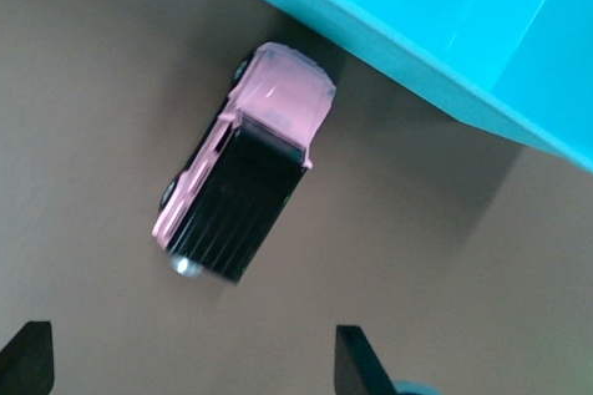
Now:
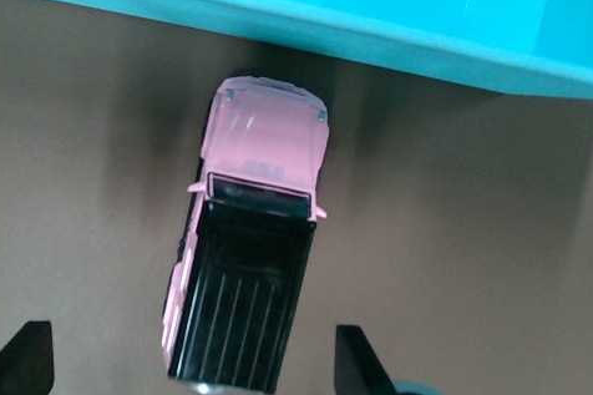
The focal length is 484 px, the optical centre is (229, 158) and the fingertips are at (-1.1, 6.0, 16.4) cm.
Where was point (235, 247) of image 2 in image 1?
[244, 169]
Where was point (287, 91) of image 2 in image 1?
[311, 66]
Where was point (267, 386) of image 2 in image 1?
[234, 276]
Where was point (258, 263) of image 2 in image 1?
[256, 185]
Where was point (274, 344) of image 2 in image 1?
[249, 248]
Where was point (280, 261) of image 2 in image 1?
[273, 188]
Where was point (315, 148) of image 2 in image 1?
[318, 116]
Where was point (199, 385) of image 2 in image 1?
[181, 262]
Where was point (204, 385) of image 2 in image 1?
[186, 263]
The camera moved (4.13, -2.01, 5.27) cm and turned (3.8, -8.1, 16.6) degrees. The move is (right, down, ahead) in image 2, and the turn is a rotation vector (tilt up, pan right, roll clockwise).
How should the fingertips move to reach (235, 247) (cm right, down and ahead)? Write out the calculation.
In image 1: (244, 169)
Lens distortion: small
With the camera's turn undone = (244, 169) rotated by (-3.8, 8.1, -16.6) degrees = (320, 186)
Shift in x = 320 - 235 = 85 px
Pixels from centre = 320 - 229 = 91 px
Depth = (focal length * move right - pixels from centre * move ahead) / shift = (484 * 4.13 - 91 * 5.27) / 85 = (1998.92 - 479.57) / 85 = 1519.35 / 85 = 17.9 cm
Right of the camera = (x - centre x) * depth / focal length = (235 - 229) * 17.9 / 484 = 0.2 cm
Down from the camera = (y - centre y) * depth / focal length = (247 - 158) * 17.9 / 484 = 3.3 cm
From the fingertips = (right, down, depth) - fingertips = (0.2, 3.3, 17.9) - (-1.1, 6.0, 16.4) = (1.3, -2.7, 1.5) cm
Between the fingers? no
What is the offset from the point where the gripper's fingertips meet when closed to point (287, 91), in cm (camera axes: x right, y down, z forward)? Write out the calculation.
In image 1: (311, 66)
Lens distortion: small
With the camera's turn undone = (311, 66) rotated by (-3.8, 8.1, -16.6) degrees = (355, 66)
Shift in x = 355 - 287 = 68 px
Pixels from centre = 355 - 229 = 126 px
Depth = (focal length * move right - pixels from centre * move ahead) / shift = (484 * 4.13 - 126 * 5.27) / 68 = (1998.92 - 664.02) / 68 = 1334.9 / 68 = 19.6 cm
Right of the camera = (x - centre x) * depth / focal length = (287 - 229) * 19.6 / 484 = 2.3 cm
Down from the camera = (y - centre y) * depth / focal length = (91 - 158) * 19.6 / 484 = -2.7 cm
From the fingertips = (right, down, depth) - fingertips = (2.3, -2.7, 19.6) - (-1.1, 6.0, 16.4) = (3.4, -8.7, 3.2) cm
Between the fingers? no
